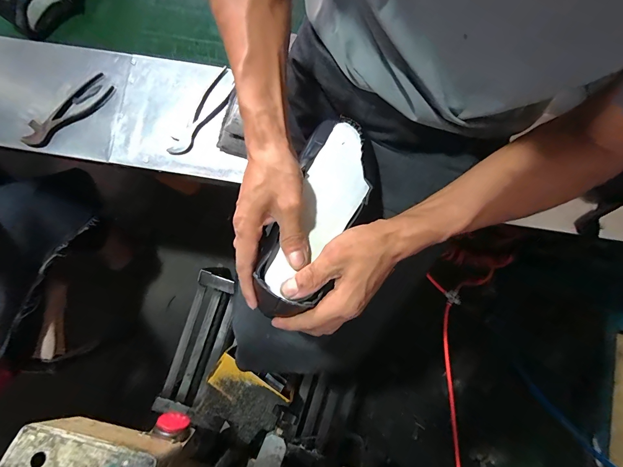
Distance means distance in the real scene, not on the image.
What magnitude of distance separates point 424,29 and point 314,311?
0.919ft

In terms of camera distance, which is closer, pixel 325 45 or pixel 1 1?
pixel 325 45

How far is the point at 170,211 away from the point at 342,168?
3.784ft

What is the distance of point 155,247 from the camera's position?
4.339ft

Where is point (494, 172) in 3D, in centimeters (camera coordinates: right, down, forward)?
(18.9, -6.4, 33.0)

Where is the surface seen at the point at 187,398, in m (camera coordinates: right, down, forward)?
(-0.393, 0.525, 1.013)

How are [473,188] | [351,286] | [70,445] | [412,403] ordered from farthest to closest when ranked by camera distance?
1. [412,403]
2. [70,445]
3. [473,188]
4. [351,286]

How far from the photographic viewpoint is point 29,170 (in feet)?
2.794

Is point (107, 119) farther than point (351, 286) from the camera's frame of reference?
Yes

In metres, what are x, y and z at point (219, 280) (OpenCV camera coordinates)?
(-0.296, 0.151, 1.021)

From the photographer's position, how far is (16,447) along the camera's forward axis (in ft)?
1.641

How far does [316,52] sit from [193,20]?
426 mm

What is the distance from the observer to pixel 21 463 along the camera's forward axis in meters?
0.492

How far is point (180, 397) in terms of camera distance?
39.79 inches

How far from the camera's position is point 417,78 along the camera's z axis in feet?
1.108

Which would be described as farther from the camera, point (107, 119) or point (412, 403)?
point (412, 403)

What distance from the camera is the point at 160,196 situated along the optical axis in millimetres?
1345

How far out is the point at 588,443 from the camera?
0.682 metres

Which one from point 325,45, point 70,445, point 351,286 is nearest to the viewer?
point 351,286

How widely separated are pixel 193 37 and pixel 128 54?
131 mm

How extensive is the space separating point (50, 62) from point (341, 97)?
62.4cm

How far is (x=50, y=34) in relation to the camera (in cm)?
66.6

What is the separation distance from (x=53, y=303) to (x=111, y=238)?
39.6 centimetres
